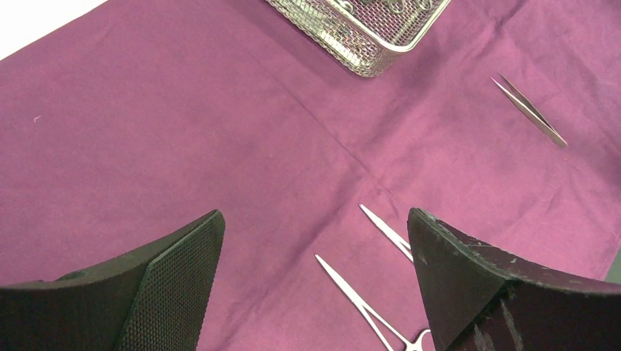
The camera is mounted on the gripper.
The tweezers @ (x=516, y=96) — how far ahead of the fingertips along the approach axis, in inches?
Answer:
Around 10.6 in forward.
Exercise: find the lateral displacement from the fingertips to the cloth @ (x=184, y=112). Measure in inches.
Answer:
It comes to 4.9 in left.
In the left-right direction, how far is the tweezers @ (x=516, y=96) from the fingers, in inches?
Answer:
10.5 in right, roughly.
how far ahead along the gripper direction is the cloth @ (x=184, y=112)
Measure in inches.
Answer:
About 6.1 in, forward only.
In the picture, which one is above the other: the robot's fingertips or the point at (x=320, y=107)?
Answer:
The point at (x=320, y=107) appears above the robot's fingertips in the picture.
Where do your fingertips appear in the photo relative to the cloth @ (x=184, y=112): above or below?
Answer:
In the photo, the fingertips are below the cloth @ (x=184, y=112).
